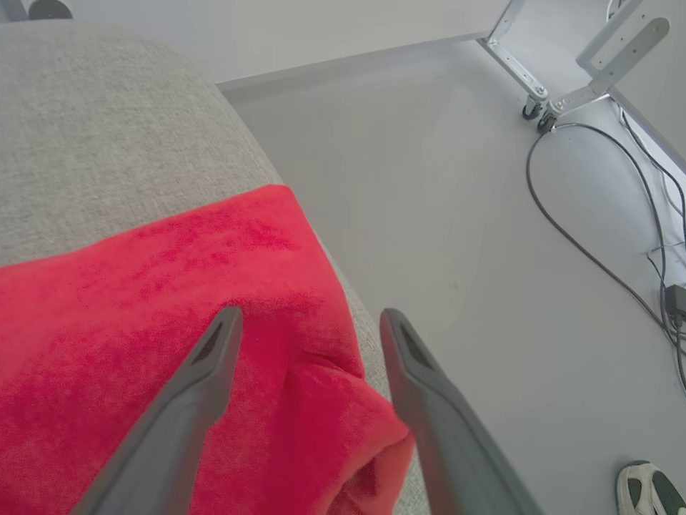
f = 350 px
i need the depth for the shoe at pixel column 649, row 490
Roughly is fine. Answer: About 19 inches from the camera.
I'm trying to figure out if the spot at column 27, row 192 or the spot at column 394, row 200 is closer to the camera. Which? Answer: the spot at column 27, row 192
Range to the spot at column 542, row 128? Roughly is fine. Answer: The depth is 32 inches.
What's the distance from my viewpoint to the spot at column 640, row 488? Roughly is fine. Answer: About 19 inches from the camera.
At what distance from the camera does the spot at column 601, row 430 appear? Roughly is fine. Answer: Roughly 21 inches.
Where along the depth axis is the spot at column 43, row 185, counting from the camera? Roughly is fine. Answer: That's 6 inches.
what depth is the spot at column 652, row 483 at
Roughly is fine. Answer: Roughly 19 inches from the viewpoint.
